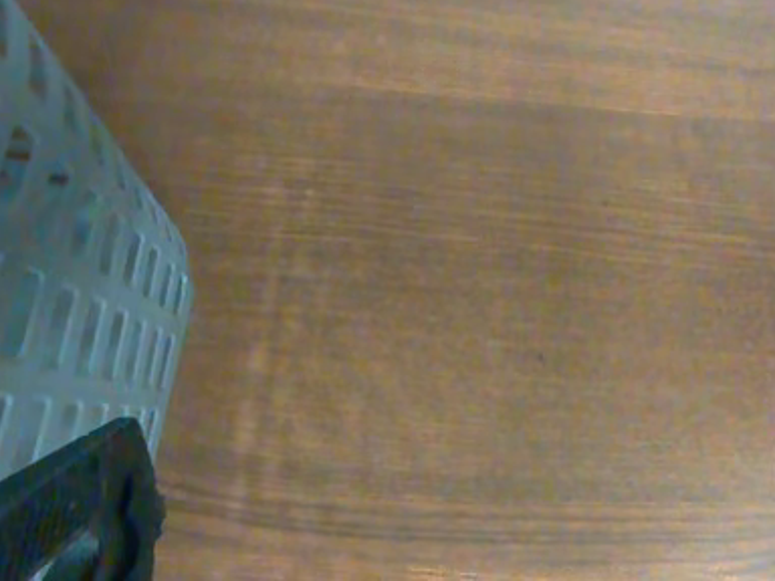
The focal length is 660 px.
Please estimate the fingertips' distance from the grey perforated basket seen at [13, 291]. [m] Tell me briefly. It's 0.169m.
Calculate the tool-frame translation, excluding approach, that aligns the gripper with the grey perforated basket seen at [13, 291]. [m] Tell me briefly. Move 0.138m to the left and 0.032m down.
